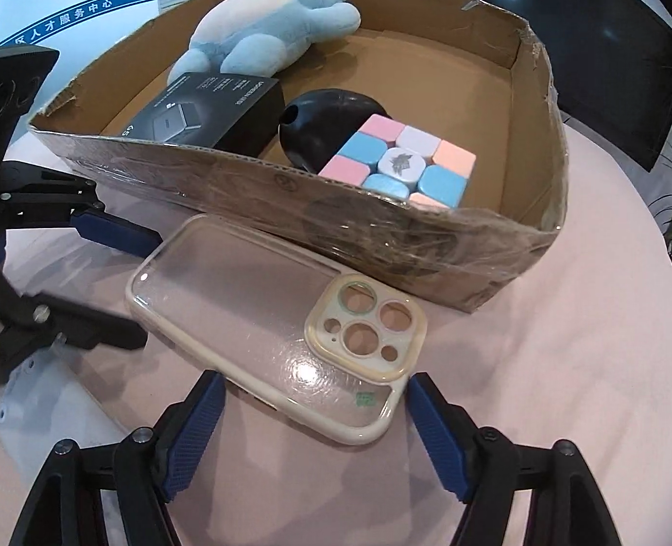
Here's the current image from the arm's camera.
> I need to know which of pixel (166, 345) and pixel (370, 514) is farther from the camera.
Pixel (166, 345).
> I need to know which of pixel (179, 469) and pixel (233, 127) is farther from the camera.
Pixel (233, 127).
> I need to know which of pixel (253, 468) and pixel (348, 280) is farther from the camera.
Pixel (348, 280).
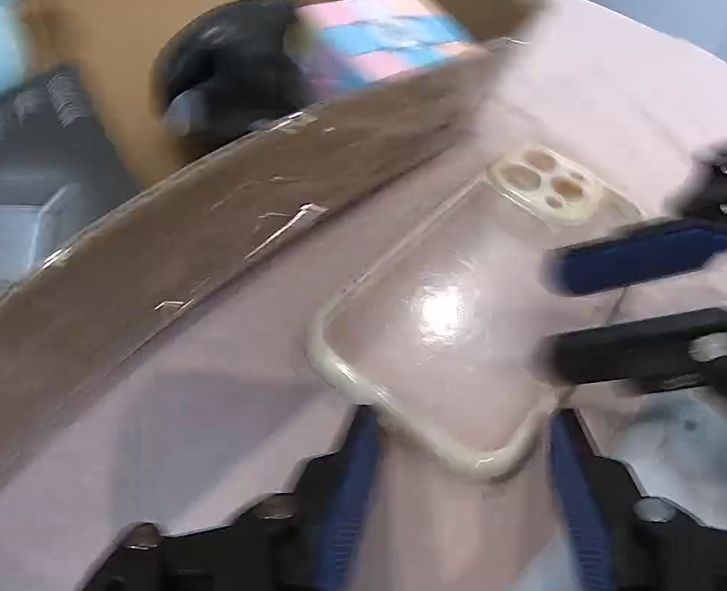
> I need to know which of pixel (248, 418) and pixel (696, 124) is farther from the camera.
Pixel (696, 124).
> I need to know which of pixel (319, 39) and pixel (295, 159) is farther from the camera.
Pixel (319, 39).
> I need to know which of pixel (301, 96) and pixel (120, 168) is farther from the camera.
Pixel (301, 96).
